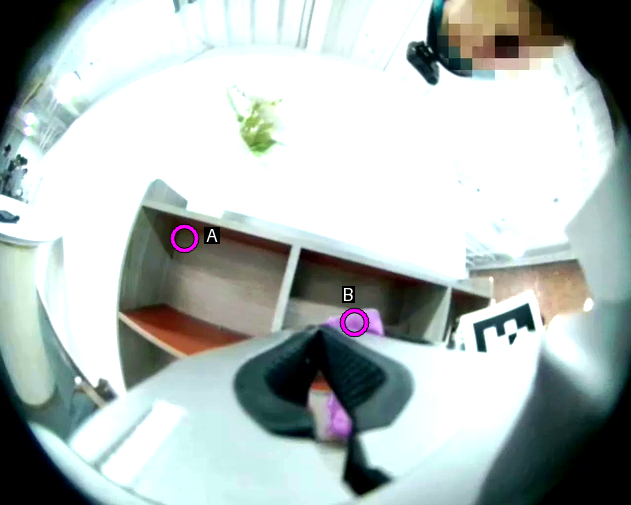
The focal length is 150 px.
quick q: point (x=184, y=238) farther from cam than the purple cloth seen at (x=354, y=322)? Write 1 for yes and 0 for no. 1
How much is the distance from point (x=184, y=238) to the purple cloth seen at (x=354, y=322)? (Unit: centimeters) 40.8
